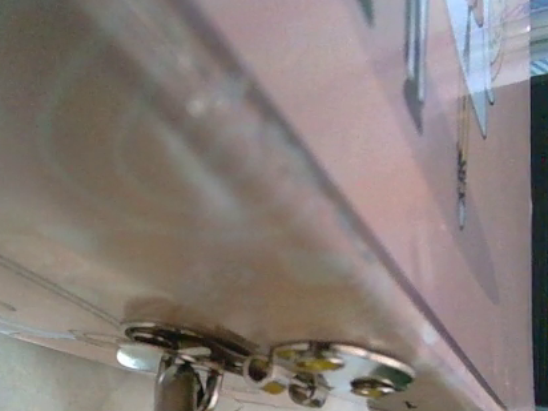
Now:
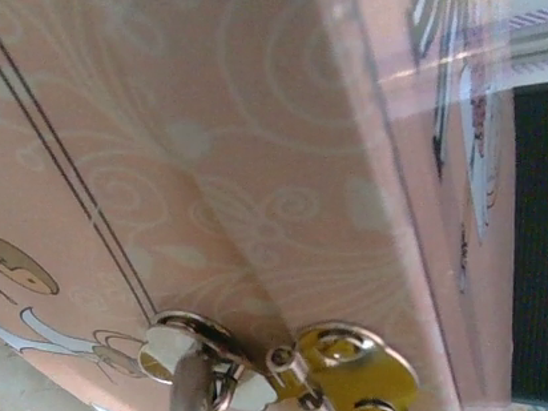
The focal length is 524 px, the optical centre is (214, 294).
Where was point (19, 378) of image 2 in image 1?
out of view
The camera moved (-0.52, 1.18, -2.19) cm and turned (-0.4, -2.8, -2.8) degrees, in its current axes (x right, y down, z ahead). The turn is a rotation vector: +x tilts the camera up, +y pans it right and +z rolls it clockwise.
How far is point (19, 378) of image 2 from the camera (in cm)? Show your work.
In image 1: out of view, so can't triangulate
Depth ≈ 12.6 cm
